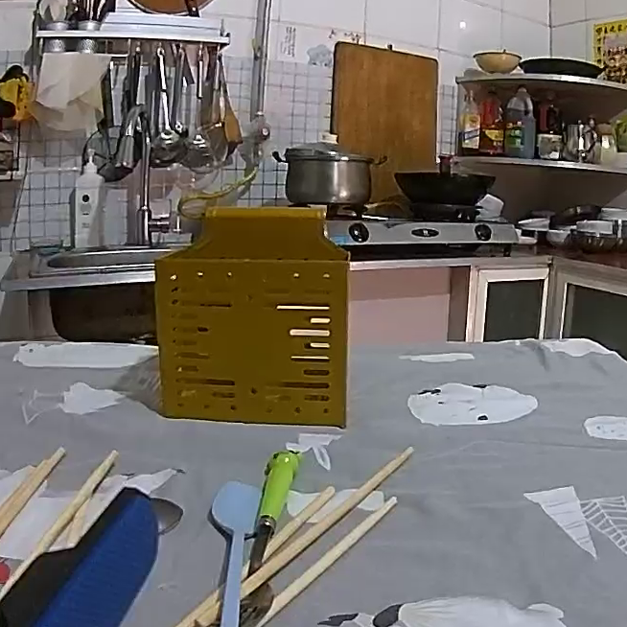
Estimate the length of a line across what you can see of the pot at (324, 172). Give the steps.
Real size ≈ 16.8 cm
Edge pixels: (327, 204), (330, 142)
Size in pixels = √((330 − 327)² + (204 − 142)²) = 62 px
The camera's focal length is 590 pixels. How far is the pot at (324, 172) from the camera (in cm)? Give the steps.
Depth = focal length × real size / size in pixels = 590 × 16.8 / 62 = 159.9 cm
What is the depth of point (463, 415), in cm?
47.7
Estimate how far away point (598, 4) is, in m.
2.130
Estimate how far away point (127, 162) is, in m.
1.277
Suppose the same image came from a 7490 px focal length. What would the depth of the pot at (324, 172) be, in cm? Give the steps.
Depth = focal length × real size / size in pixels = 7490 × 16.8 / 62 = 2029.5 cm
